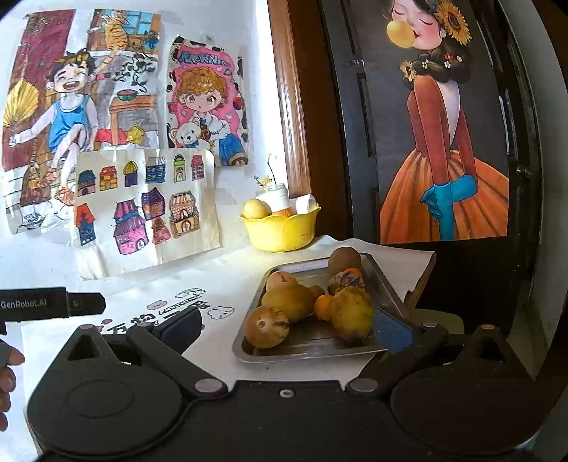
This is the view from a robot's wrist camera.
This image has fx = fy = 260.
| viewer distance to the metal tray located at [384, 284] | 36.1 cm |
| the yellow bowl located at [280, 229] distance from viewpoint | 60.8 cm |
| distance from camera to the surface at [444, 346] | 7.5 cm |
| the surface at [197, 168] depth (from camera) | 60.6 cm |
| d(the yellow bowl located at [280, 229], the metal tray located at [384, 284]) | 30.7 cm |
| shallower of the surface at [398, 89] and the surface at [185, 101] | the surface at [185, 101] |
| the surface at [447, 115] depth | 75.9 cm |
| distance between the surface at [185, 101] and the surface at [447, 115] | 87.1 cm |
